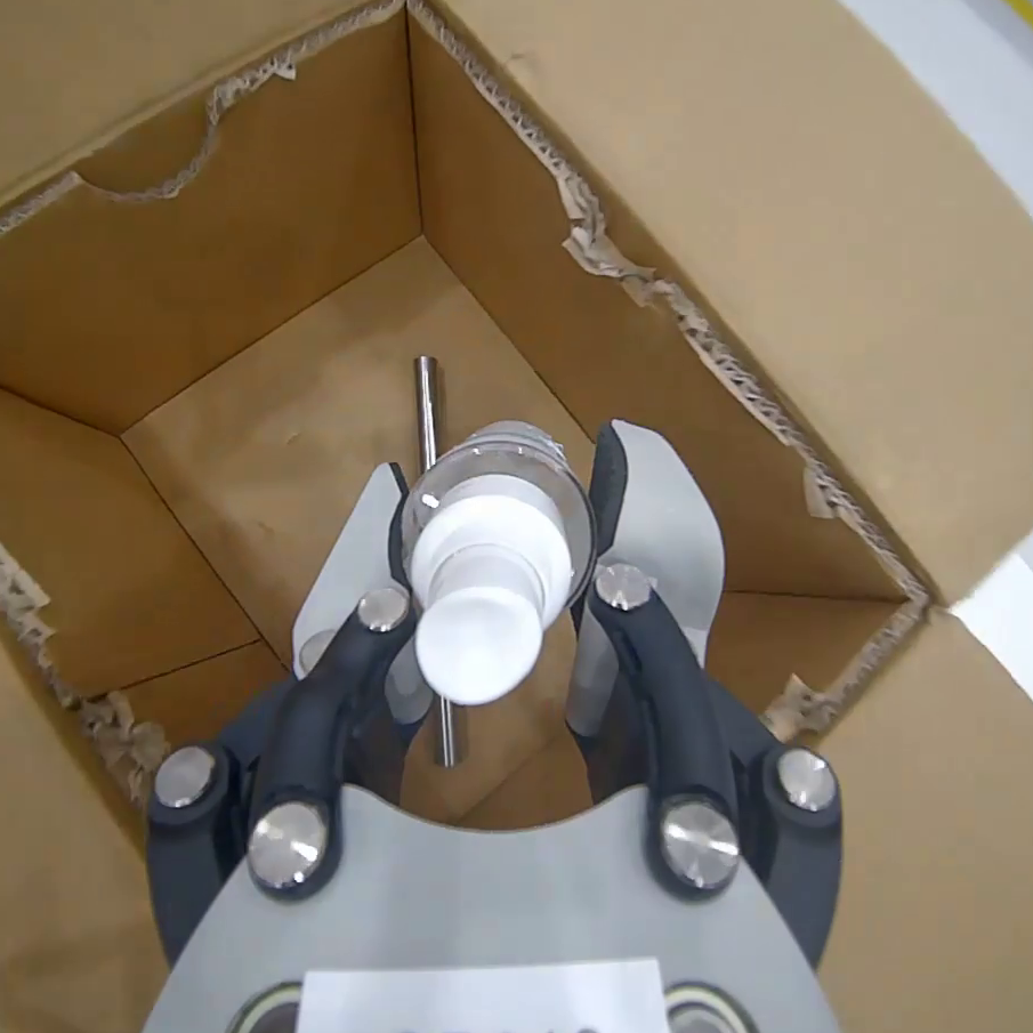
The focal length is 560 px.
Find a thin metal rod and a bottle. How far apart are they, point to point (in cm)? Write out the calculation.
Thin metal rod: at (427, 374), depth ~ 32.5 cm
Bottle: at (498, 530), depth ~ 8.4 cm
Offset in the image plane ~ 7.4 cm
Depth offset = 32.5 - 8.4 = 24.1 cm
Straight-line distance = sqrt(offset in the image plane**2 + depth offset**2) = sqrt(7.4**2 + 24.1**2) = 25.2 cm
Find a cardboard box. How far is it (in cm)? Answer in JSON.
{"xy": [158, 178], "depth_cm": 20.3}
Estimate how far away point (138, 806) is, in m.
0.155
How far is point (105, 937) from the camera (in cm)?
14.1
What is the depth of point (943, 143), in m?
0.202
